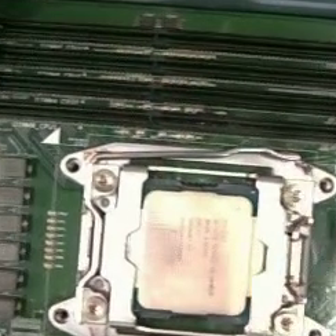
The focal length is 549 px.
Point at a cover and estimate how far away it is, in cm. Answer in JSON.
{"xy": [298, 239], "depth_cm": 19.7}
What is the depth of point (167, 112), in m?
0.20
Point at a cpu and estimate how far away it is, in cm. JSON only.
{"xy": [194, 251], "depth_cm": 19.5}
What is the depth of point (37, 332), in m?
0.20
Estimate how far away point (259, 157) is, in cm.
20.1
